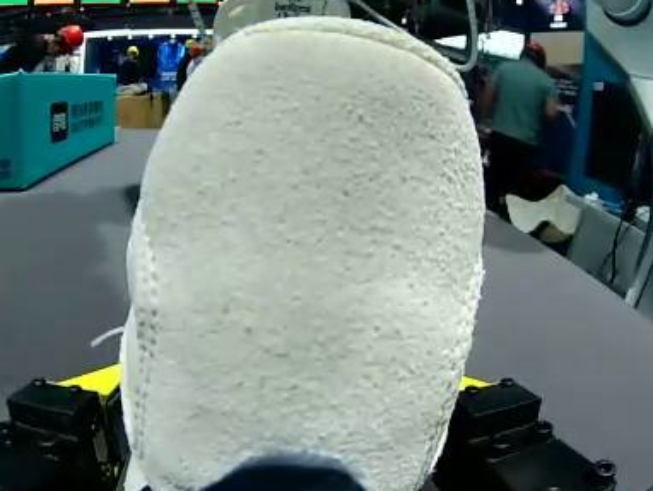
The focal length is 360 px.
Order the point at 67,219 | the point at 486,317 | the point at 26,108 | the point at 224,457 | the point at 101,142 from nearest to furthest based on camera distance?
the point at 224,457 → the point at 486,317 → the point at 67,219 → the point at 26,108 → the point at 101,142

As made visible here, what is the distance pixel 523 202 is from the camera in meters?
2.202

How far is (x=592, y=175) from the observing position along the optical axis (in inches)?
41.92

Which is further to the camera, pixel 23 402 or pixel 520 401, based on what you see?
pixel 520 401

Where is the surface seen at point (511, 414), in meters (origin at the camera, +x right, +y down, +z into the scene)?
(0.044, 0.039, 0.070)

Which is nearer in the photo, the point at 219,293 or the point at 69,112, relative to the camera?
the point at 219,293

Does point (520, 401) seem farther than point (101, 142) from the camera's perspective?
No

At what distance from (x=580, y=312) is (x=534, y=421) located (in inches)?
9.00

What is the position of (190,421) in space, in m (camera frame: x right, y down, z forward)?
(-0.021, 0.028, 0.050)

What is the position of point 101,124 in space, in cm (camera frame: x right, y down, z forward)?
(-40.2, -22.1, 53.6)

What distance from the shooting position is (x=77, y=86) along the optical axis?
0.411 meters

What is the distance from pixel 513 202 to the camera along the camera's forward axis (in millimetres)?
2236

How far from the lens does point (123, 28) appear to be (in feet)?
12.662

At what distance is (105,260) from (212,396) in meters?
0.209

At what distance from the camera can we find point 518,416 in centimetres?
7.0

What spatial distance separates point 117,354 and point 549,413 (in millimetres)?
208

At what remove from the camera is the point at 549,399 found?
0.148m

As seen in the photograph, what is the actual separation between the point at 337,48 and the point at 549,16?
172.76 inches

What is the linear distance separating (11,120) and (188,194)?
1.357ft

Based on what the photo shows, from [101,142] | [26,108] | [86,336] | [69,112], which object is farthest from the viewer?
[101,142]

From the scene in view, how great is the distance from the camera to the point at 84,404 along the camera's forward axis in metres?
0.058

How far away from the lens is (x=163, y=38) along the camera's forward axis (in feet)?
12.921

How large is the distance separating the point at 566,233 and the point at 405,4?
72.20 inches
